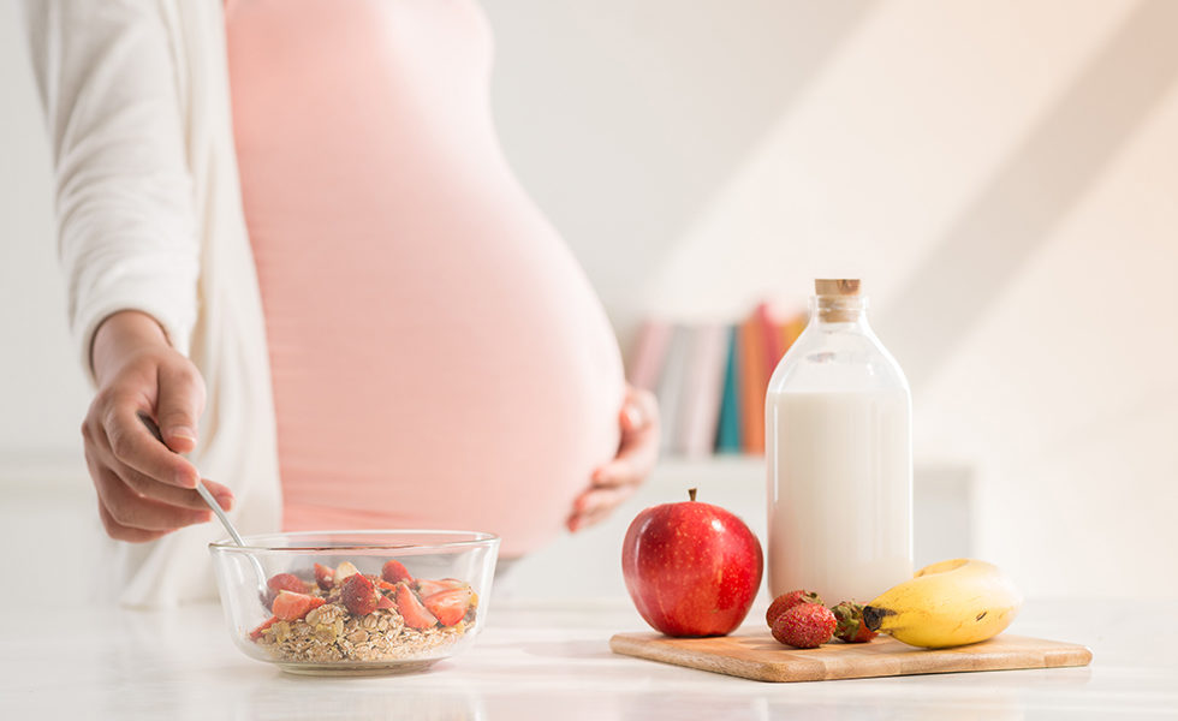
Q1. Camera distance of the red apple at (691, 567) (centimetres)? Return JSON.
A1. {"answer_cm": 113.5}

Q2. Camera distance of the yellow banana at (946, 605) (centimetres)? Return JSON.
A2. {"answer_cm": 107.2}

Q3. Camera distance of the glass bowl at (361, 609) (centimetres)? Return JSON.
A3. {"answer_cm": 103.1}

Q4. Camera distance of the metal spoon at (218, 512) (centimetres)? Return JSON.
A4. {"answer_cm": 111.9}

Q5. Camera distance of the glass milk bottle at (839, 457) (centimetres)? Return JSON.
A5. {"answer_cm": 113.9}

Q6. Camera distance of the spot at (277, 405) (centimetres)? Return JSON.
A6. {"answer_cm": 158.2}

Q7. Tell me how far into the scene the spot at (477, 351) sits, measured from the camera. Give it in centimetres. Return JSON.
A7. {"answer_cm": 160.6}

Q8. Distance of the spot at (540, 405) from the lens (centimetres)? Return JSON.
A8. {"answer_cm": 161.2}

